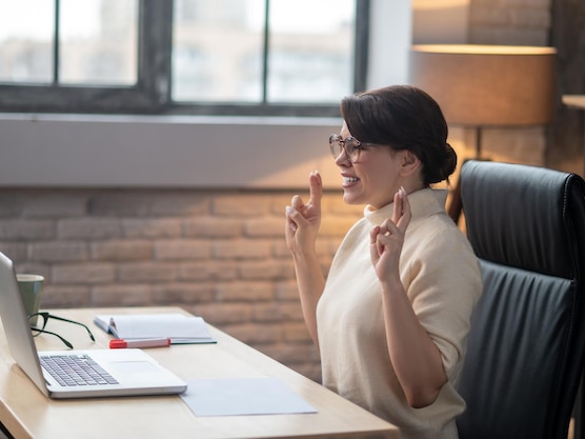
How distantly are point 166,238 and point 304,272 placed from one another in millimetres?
1995

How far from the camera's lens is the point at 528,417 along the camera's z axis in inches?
124

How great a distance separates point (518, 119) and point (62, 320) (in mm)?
1980

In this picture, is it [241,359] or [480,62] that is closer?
[241,359]

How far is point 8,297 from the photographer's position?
2.82 metres

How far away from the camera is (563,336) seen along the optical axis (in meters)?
3.09

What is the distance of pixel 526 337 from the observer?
3.23 m

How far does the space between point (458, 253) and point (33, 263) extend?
2618mm

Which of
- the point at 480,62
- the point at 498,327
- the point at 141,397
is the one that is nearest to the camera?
the point at 141,397

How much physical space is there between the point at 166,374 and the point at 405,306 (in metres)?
0.46

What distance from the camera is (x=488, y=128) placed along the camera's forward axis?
224 inches

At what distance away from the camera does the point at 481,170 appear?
11.3 feet

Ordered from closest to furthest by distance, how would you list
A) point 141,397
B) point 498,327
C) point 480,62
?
point 141,397, point 498,327, point 480,62

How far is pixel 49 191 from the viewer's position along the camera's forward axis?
5283 mm

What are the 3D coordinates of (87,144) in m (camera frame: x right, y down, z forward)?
(-0.68, -0.25, 5.26)

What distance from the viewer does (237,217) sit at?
18.2ft

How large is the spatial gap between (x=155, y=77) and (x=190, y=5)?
0.29 meters

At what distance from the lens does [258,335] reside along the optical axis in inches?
221

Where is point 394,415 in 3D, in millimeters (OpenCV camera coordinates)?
(189, 365, 2970)

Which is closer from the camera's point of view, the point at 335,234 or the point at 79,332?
the point at 79,332

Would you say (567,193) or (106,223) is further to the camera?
(106,223)

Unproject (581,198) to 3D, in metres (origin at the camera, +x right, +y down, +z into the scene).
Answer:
(0.55, -0.04, 3.04)

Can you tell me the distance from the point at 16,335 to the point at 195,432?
23.0 inches
